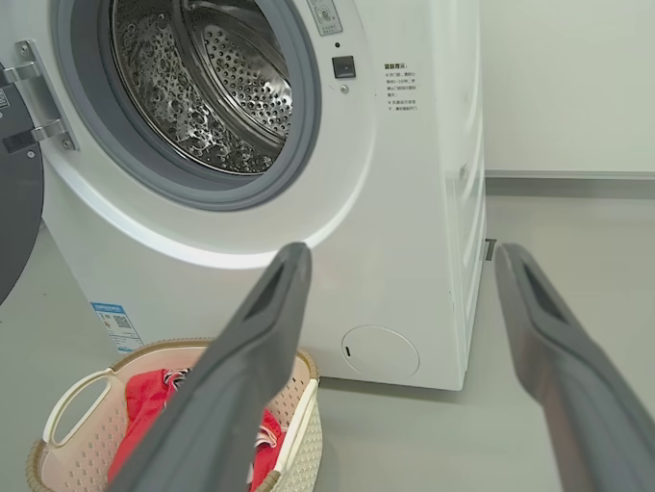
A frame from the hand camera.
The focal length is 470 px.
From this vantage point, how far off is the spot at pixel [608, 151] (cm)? 102.8 cm
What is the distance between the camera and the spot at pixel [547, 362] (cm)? 8.5 cm
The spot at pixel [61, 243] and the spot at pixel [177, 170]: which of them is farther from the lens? the spot at pixel [61, 243]
